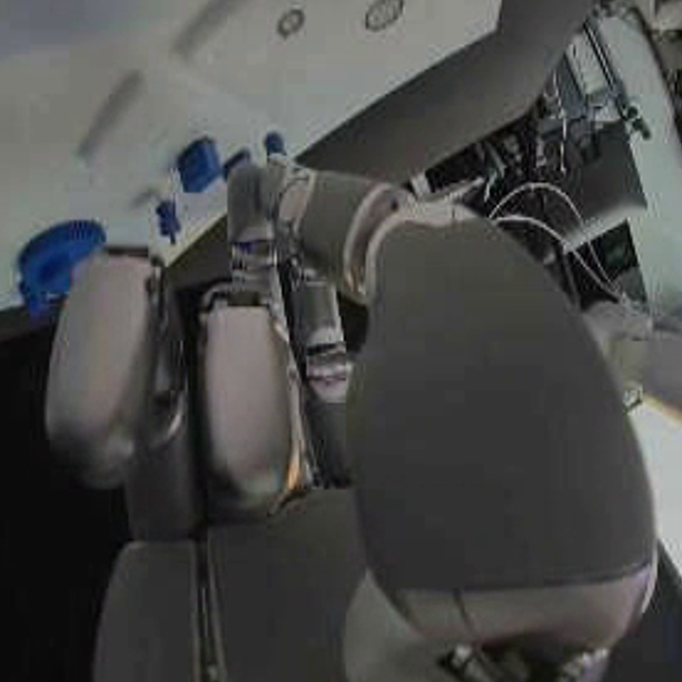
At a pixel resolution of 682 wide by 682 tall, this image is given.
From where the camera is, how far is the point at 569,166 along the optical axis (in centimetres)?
113.3

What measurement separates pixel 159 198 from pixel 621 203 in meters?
1.61

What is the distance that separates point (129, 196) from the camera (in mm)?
174

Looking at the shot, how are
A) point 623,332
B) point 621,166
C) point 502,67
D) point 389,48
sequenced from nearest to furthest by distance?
point 389,48, point 502,67, point 623,332, point 621,166

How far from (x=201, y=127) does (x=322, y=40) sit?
7.2cm

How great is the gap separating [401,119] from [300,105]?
0.15 m

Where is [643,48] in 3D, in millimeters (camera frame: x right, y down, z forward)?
(2405, -1827, 1490)

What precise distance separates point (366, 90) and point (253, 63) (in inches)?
4.16

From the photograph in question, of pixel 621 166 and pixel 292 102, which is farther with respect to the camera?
pixel 621 166

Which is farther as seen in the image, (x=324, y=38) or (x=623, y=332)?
(x=623, y=332)

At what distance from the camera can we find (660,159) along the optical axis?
1.67m

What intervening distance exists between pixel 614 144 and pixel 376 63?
1537 mm

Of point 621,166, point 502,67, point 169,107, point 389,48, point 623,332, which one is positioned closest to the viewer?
point 169,107

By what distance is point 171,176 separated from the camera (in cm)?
17.9

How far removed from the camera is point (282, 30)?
0.384 ft

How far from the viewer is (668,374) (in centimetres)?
30.2

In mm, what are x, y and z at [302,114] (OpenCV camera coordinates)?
(-27, -118, 197)

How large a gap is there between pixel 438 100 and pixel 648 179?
114.23 inches

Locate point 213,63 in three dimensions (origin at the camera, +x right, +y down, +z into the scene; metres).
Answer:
(-0.057, -0.092, 0.116)

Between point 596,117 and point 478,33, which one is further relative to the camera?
point 596,117

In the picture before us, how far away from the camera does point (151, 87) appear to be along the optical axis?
0.11 metres

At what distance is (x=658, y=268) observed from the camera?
1.94 meters

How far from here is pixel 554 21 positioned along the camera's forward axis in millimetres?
203
